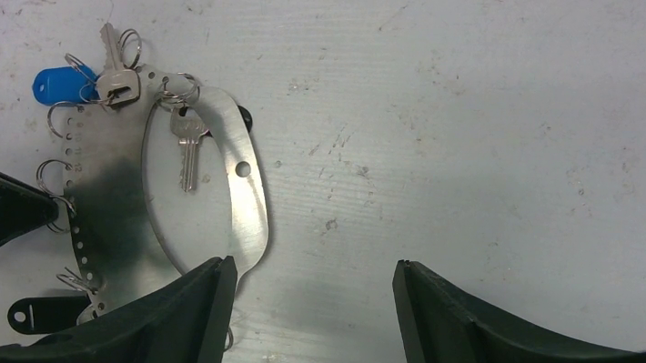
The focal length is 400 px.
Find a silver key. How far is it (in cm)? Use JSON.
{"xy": [118, 86], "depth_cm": 24.0}
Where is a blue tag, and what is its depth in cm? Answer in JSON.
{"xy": [62, 85], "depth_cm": 23.7}
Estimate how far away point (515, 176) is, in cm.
20.6
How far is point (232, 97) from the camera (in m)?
0.230
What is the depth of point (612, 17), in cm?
20.5
